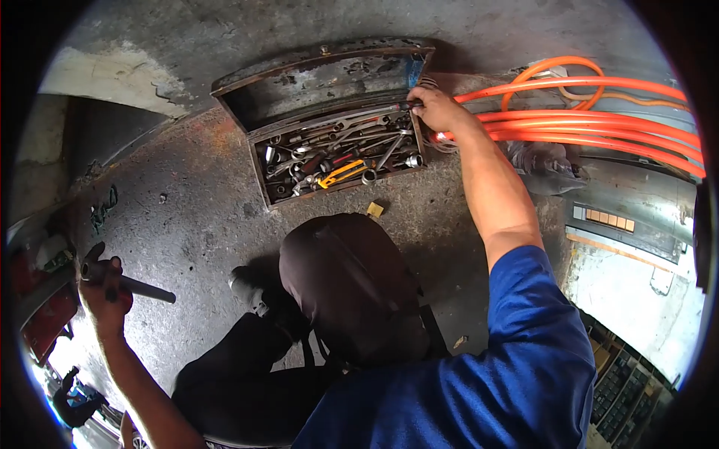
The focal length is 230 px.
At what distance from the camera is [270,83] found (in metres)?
0.362

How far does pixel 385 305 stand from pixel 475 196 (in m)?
0.211

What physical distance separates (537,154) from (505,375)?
65.2 cm

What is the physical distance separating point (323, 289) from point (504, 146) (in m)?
0.735

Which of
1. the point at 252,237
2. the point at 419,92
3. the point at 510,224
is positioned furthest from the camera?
the point at 252,237

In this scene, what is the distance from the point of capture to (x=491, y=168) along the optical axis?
29.2cm

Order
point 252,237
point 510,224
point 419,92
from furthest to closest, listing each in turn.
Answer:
point 252,237 > point 419,92 > point 510,224

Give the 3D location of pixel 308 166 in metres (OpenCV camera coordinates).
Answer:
(-0.112, -0.147, 0.473)

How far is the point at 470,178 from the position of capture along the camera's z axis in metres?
0.326

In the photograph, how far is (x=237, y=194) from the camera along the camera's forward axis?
541 mm

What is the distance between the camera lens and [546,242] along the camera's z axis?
31.72 inches

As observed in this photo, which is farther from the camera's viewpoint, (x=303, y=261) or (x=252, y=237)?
(x=252, y=237)

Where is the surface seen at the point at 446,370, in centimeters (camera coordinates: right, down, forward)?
(9.5, 15.1, 21.2)

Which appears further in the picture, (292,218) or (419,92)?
(292,218)

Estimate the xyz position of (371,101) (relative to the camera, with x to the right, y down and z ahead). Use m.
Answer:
(0.024, -0.302, 0.461)

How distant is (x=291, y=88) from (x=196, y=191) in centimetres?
37.8

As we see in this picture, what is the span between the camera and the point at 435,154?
0.603m

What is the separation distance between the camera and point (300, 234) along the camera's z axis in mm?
322

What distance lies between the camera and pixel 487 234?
0.303m

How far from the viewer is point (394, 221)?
0.638 metres

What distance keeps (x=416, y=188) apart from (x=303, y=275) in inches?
17.12

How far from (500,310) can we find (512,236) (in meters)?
0.110
